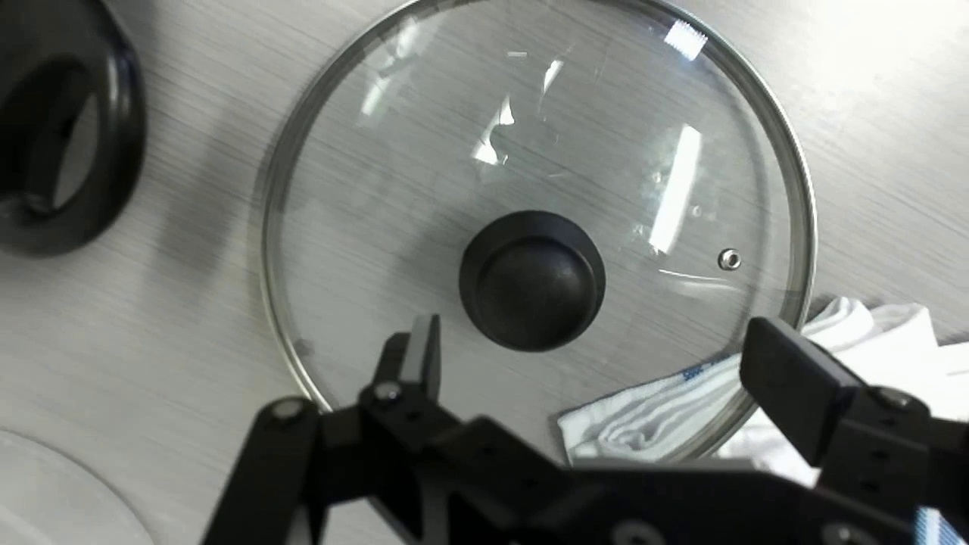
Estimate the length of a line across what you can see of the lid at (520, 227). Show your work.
True size ≈ 25.4 cm
Edge pixels: (263, 227), (814, 227)
Apparent size = 814 - 263 = 551 px
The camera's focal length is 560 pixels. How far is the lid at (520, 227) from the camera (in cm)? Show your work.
Distance = focal length · true size / apparent size = 560 · 25.4 / 551 = 25.8 cm
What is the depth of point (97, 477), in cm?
30.1
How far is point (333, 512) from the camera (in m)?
0.302
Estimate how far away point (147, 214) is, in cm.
26.1
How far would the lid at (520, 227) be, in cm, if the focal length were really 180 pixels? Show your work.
Distance = focal length · true size / apparent size = 180 · 25.4 / 551 = 8.3 cm
